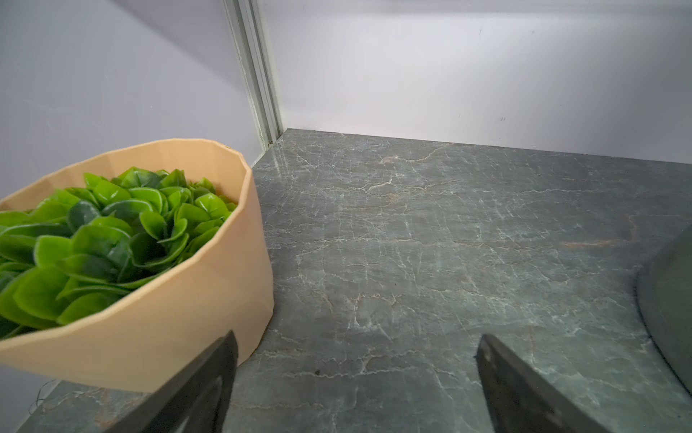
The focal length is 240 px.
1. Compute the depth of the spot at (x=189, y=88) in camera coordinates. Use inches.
12.3in
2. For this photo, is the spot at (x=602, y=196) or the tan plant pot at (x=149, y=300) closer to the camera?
The tan plant pot at (x=149, y=300)
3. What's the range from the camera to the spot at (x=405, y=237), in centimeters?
26.9cm
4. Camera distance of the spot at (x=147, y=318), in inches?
3.8in
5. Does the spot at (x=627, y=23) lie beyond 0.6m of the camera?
No
